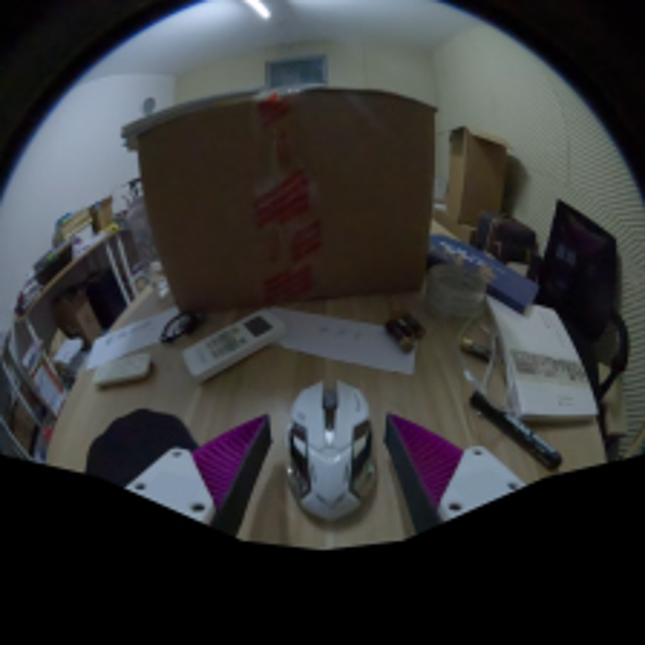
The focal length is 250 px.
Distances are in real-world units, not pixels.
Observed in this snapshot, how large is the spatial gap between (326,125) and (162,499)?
13.87 inches

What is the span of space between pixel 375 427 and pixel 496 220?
1.640 meters

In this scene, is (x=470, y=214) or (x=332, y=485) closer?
(x=332, y=485)

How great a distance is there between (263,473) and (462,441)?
0.184 meters

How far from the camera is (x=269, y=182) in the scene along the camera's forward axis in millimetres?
271

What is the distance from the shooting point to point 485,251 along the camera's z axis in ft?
4.520

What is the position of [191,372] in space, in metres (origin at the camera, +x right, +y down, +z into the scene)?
(-0.152, 0.059, 0.259)

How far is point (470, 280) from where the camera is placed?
33.9cm

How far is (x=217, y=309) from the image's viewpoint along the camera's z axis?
1.237ft

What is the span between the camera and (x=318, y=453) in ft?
0.524

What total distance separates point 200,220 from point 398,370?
31.2cm

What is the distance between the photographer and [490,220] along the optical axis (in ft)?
4.100

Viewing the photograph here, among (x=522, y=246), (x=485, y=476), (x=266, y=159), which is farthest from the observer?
(x=522, y=246)

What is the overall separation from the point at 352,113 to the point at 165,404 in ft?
1.351

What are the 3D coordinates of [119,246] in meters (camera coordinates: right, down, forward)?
(-1.822, -0.678, 1.605)

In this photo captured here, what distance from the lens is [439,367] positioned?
0.887ft

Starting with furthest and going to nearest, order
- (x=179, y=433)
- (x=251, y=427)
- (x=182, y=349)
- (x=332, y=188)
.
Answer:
1. (x=182, y=349)
2. (x=332, y=188)
3. (x=179, y=433)
4. (x=251, y=427)

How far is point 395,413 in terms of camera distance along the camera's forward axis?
22.8cm

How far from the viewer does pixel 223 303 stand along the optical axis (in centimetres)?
37.2

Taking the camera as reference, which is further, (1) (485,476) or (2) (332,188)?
(2) (332,188)

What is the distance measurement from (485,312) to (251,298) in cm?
37.0

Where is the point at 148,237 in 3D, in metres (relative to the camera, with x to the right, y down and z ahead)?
(-0.331, -0.160, 0.372)
